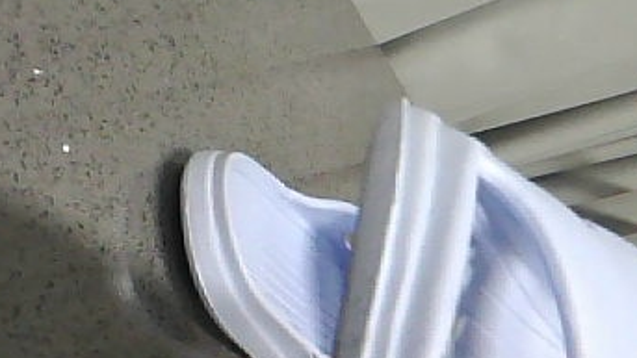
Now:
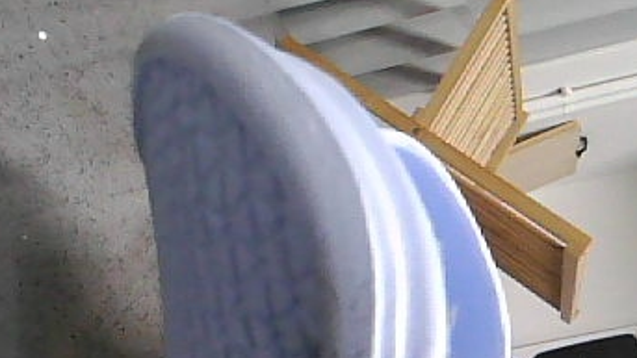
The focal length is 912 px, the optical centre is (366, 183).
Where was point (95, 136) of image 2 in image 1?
hidden
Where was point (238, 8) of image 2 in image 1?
hidden
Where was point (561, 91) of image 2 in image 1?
out of view
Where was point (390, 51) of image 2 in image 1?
hidden
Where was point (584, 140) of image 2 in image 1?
out of view
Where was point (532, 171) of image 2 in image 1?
out of view
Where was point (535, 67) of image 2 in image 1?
out of view
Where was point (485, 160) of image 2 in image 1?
out of view
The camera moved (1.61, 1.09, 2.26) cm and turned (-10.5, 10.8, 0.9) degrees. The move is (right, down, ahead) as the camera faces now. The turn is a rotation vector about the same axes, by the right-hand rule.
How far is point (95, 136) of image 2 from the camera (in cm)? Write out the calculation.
In image 1: hidden, so can't triangulate
Estimated depth ≈ 47.9 cm
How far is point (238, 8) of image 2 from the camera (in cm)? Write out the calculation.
In image 1: hidden, so can't triangulate
Estimated depth ≈ 85.6 cm
